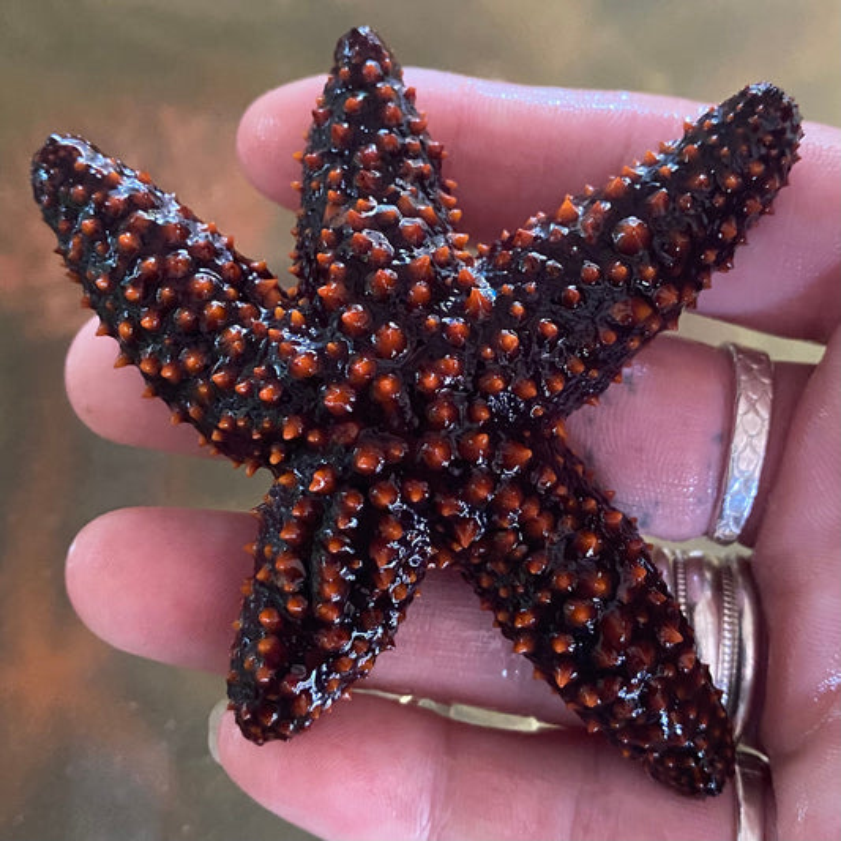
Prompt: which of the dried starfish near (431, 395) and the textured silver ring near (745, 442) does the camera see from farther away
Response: the textured silver ring

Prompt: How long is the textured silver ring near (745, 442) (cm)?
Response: 2.0 centimetres

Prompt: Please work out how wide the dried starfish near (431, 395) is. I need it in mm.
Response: 78 millimetres

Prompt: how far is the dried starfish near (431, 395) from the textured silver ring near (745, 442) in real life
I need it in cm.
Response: 4.1 centimetres

